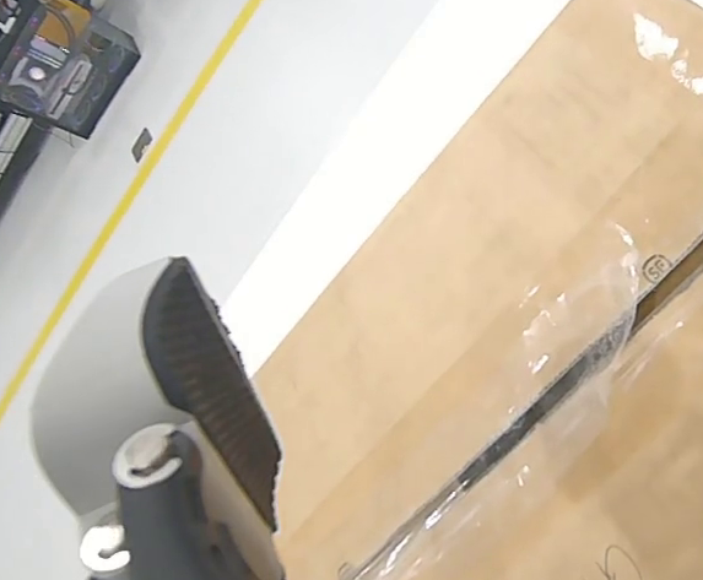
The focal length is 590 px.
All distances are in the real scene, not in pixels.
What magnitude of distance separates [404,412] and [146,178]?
2311mm

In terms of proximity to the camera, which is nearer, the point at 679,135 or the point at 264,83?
the point at 679,135

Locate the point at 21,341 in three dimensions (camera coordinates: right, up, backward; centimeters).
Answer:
(-134.0, -21.1, -276.9)

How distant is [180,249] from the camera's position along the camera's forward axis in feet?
6.746

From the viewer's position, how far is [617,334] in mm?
177

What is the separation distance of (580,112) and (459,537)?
164 mm

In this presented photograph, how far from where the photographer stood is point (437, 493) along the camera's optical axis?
8.42 inches

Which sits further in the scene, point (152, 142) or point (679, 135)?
point (152, 142)

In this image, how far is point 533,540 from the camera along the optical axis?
0.188 m

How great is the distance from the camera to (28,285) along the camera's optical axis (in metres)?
2.872

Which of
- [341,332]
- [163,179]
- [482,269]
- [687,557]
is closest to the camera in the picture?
[687,557]

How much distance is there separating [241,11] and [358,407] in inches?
90.06

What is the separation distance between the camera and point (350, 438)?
0.247 meters

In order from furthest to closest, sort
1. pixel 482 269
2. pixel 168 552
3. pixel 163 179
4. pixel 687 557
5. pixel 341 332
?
pixel 163 179 > pixel 341 332 > pixel 482 269 > pixel 687 557 > pixel 168 552

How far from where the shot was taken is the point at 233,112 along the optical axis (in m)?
2.065

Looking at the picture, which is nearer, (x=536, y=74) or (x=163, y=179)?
(x=536, y=74)

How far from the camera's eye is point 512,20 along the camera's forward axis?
468 mm

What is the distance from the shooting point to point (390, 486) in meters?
0.227

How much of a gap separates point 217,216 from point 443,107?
1.532 m

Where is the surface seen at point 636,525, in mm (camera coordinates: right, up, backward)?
(85, -73, -165)

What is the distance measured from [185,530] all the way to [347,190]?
495 millimetres

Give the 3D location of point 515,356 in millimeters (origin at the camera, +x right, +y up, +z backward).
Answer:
(57, -24, -202)

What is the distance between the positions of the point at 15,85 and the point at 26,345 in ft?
3.518
